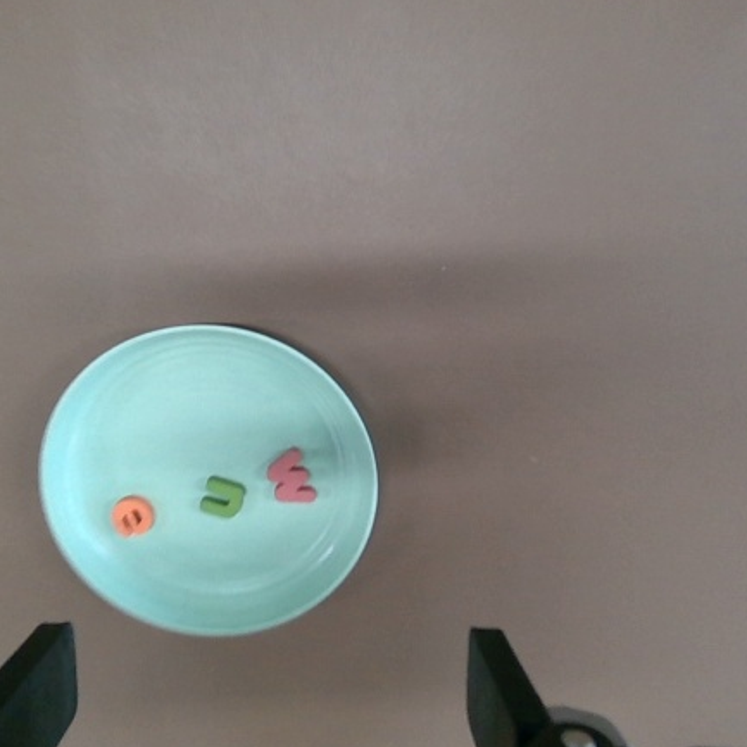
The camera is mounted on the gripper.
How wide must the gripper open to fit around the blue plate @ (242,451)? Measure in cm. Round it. ~20 cm.
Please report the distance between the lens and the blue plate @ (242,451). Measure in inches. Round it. ~16 in.
